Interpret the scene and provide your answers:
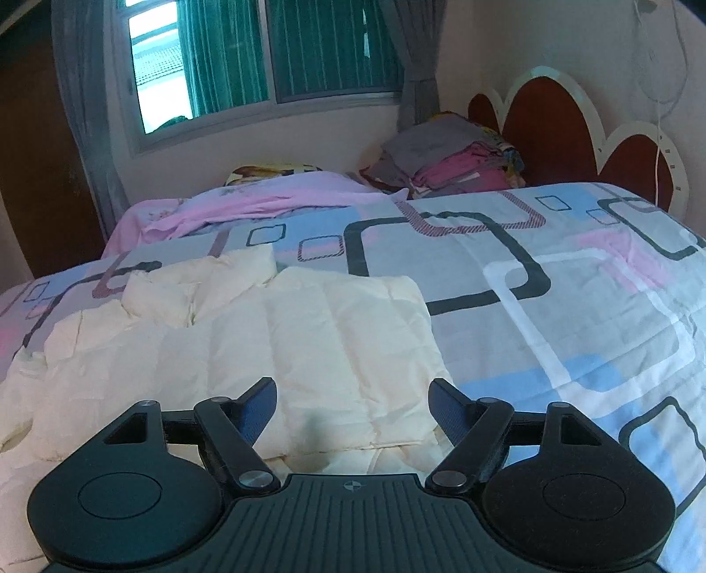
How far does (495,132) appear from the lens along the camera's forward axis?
130.7 centimetres

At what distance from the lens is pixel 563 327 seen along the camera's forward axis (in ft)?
1.000

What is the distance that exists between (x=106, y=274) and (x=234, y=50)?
1.545 metres

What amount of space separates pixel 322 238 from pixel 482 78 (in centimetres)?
171.2

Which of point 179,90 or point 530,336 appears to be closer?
point 530,336

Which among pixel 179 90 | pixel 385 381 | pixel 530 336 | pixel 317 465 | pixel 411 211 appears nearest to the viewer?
pixel 317 465

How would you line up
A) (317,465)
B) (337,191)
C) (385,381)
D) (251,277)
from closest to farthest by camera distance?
(317,465)
(385,381)
(251,277)
(337,191)

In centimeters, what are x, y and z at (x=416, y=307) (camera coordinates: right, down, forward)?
(5.6, 0.3, 30.2)

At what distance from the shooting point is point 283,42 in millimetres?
1318

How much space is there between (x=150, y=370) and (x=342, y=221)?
0.385m

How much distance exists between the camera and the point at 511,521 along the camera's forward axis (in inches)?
1.66

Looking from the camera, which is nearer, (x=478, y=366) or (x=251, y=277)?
(x=478, y=366)

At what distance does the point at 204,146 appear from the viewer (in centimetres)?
151.9

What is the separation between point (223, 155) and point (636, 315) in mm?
1871

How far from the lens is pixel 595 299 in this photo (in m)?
0.328

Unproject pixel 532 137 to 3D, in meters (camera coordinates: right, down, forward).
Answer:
(0.789, -0.746, 1.177)

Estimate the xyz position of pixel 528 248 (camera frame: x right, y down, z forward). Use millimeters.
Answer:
(254, -83, 433)

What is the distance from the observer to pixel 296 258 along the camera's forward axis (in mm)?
463

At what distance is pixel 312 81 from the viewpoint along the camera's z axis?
4.868 feet

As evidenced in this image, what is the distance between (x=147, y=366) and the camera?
27.9 centimetres

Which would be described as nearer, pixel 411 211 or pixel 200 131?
pixel 411 211

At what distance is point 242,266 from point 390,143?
57.00 inches

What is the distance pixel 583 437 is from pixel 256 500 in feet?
0.264
